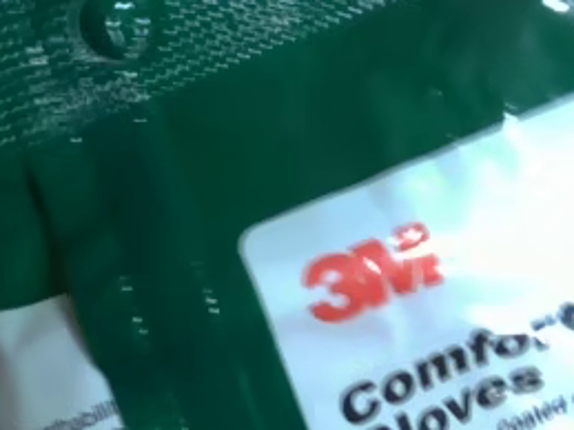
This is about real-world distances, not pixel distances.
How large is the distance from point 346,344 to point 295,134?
0.091ft

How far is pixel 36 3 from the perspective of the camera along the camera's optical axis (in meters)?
0.08

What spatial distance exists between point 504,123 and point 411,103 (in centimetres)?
1.3

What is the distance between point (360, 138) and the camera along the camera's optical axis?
0.09m

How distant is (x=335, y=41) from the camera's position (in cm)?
8.9

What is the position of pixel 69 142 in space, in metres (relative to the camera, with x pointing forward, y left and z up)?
(0.084, 0.026, 0.009)

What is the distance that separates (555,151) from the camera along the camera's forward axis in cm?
9.9

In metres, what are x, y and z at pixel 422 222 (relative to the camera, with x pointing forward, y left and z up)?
(0.094, -0.017, -0.001)

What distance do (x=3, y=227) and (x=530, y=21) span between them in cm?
7.1

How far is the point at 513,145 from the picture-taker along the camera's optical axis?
9.7 centimetres

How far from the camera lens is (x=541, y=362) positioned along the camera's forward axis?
0.327 feet

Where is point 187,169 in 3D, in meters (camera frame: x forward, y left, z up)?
(0.087, 0.012, 0.005)

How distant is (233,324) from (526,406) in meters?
0.04

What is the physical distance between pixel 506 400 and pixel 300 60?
0.172 feet

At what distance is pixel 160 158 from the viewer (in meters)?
0.09

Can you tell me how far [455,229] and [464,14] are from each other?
0.087 ft

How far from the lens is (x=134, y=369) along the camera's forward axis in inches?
3.48

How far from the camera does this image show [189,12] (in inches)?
3.36
